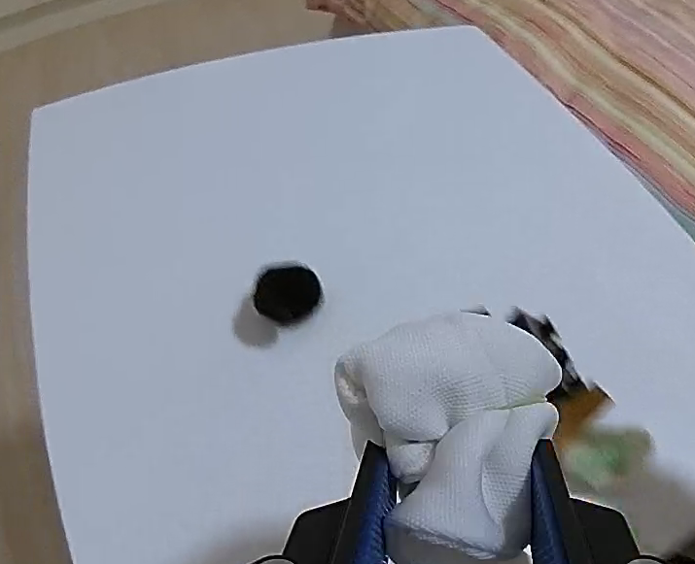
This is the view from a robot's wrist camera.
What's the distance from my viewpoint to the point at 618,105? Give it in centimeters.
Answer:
About 57.1 centimeters.
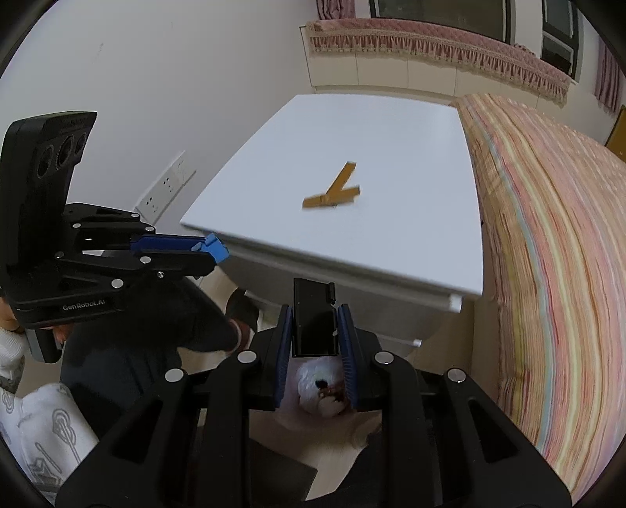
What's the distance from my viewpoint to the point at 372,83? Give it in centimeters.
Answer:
About 133.0 centimeters.
